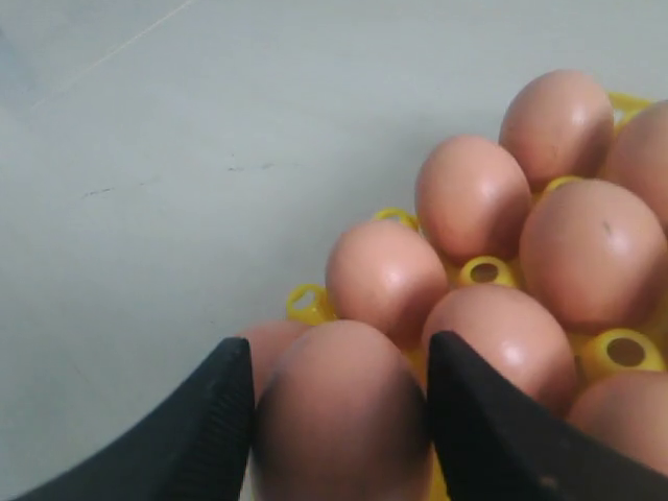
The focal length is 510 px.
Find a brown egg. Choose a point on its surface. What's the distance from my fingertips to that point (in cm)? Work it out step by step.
Where the fingertips would meet: at (339, 373), depth ≈ 12.0 cm
Brown egg: at (343, 412), depth ≈ 10.4 cm
Ahead = object depth − fingertip depth = 10.4 − 12.0 = -1.6 cm
Right of the fingertips ≈ 0.1 cm
Down from the fingertips ≈ 0.3 cm
Distance = √(ahead² + right² + down²) = √((-1.6)² + 0.1² + 0.3²) = 1.6 cm
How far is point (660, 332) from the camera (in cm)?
15.0
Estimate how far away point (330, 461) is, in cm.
9.9
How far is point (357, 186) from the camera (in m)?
0.313
